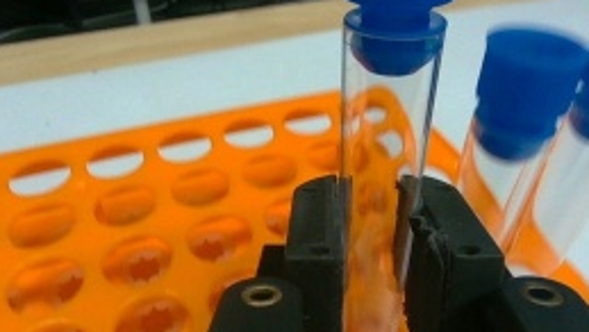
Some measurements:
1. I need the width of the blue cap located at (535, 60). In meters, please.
0.015 meters.
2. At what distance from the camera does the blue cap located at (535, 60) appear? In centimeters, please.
7.5 centimeters.
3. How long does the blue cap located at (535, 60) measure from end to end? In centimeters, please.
2.2 centimeters.
